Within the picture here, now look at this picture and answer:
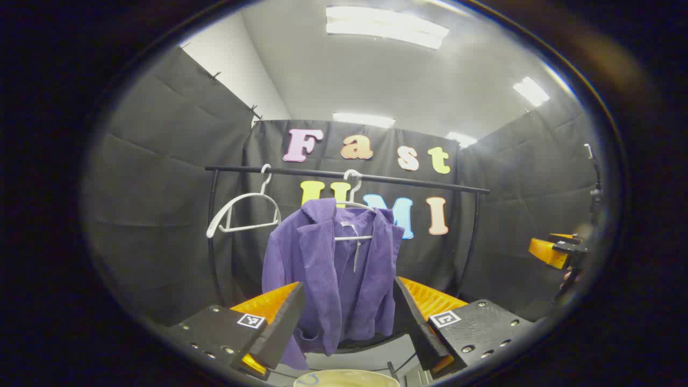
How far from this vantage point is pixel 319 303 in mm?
298

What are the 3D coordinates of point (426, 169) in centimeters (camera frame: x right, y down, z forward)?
(62.0, -22.8, 115.0)

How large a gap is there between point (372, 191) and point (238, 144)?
3.735 ft

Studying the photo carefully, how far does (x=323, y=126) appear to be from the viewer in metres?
1.357

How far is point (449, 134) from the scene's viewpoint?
8.855ft

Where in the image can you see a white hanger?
(351, 207)

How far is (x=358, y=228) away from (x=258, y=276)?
98.1 cm

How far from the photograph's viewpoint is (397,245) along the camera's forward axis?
497mm

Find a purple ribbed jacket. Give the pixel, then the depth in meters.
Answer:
[334,268], 0.345 meters

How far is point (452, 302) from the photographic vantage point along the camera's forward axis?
7.9 centimetres

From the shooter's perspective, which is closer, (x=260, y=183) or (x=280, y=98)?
(x=260, y=183)

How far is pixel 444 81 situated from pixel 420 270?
2.628 metres

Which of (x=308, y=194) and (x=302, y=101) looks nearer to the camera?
(x=308, y=194)

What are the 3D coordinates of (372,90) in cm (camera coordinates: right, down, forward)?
(46.4, -186.7, 215.3)

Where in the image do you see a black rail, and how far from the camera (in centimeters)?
[344,176], 46.7 centimeters

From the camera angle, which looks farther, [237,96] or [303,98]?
[303,98]

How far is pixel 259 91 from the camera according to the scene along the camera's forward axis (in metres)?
1.555

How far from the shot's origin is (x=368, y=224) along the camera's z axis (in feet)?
1.657

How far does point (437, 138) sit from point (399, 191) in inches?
24.02

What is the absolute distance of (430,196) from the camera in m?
1.131
